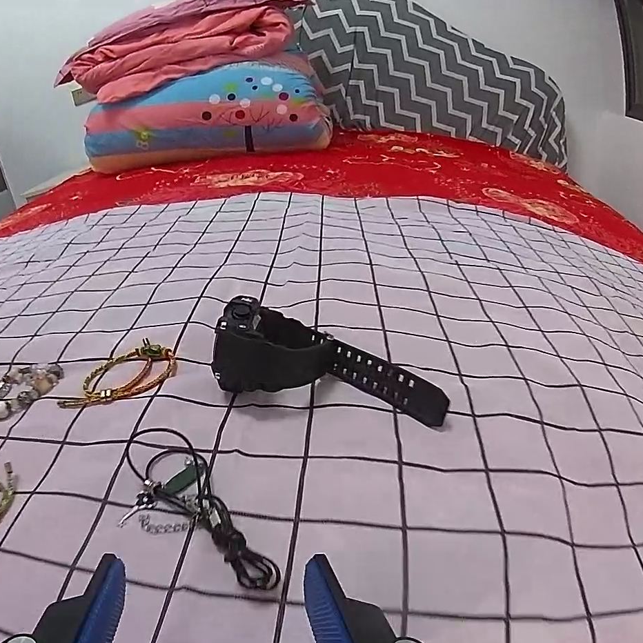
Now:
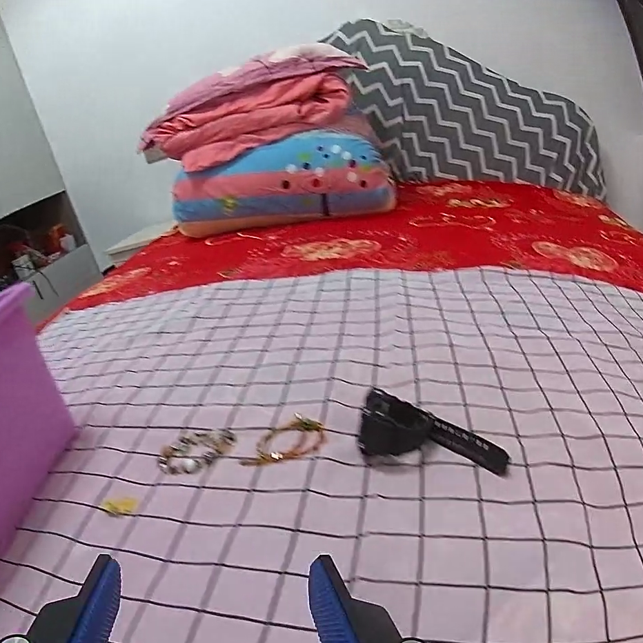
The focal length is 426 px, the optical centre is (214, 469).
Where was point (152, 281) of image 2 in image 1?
[47, 215]
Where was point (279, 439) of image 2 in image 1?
[114, 371]
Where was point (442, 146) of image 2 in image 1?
[391, 96]
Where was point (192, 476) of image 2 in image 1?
[1, 424]
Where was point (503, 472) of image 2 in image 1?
[439, 422]
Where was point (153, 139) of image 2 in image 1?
[71, 72]
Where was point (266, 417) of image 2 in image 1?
[107, 346]
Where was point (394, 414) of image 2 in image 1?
[268, 331]
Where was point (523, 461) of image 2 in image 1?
[468, 409]
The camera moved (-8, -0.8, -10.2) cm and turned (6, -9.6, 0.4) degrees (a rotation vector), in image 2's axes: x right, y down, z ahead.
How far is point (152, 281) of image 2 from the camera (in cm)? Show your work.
Match in image 1: (47, 215)
Lens distortion: too large to triangulate
Estimated depth: about 94.4 cm
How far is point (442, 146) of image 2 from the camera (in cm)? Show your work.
Match in image 1: (391, 96)
Lens distortion: too large to triangulate
Estimated depth: about 109.7 cm
